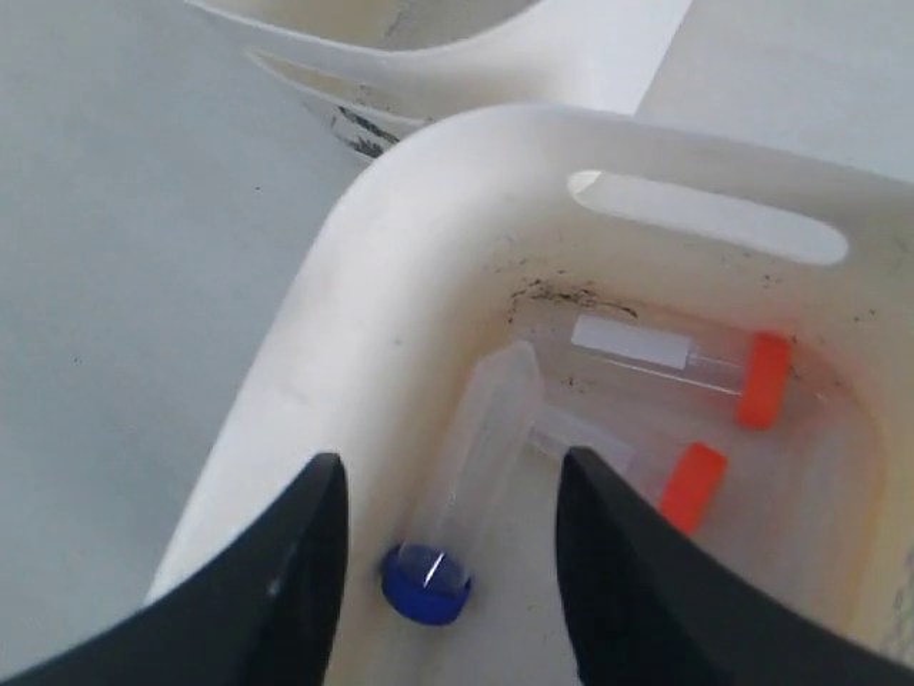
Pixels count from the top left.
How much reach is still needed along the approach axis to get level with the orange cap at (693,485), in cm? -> about 12 centimetres
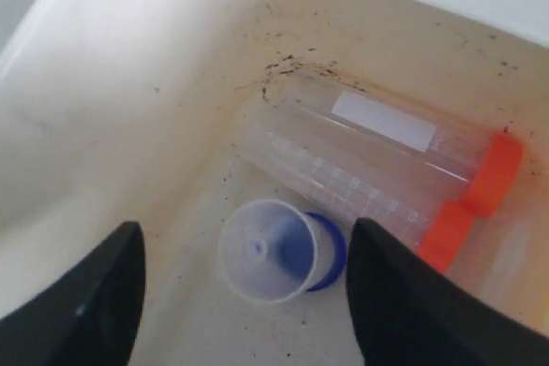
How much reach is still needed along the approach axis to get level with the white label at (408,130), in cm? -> about 11 centimetres
